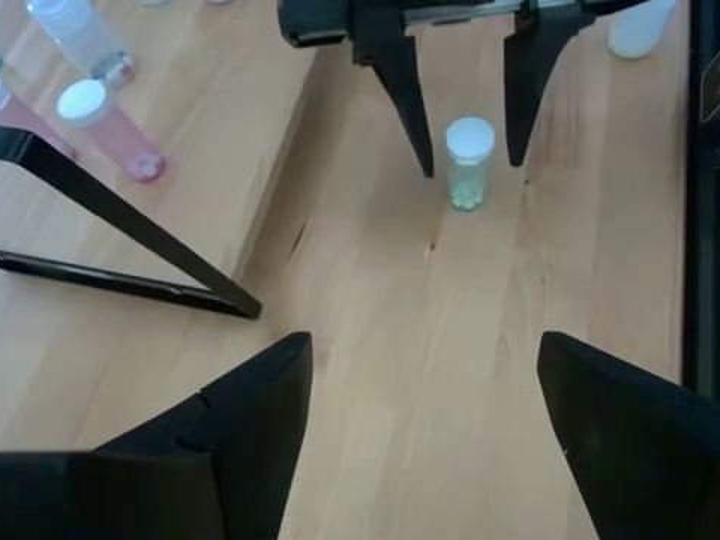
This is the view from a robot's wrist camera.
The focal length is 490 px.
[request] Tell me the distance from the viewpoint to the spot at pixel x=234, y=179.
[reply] 297mm
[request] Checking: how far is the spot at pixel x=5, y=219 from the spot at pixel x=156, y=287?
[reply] 121mm
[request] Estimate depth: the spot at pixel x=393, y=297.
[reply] 296mm
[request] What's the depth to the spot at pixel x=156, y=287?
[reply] 283mm
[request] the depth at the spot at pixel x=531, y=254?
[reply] 292mm
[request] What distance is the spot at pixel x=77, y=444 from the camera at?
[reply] 294mm
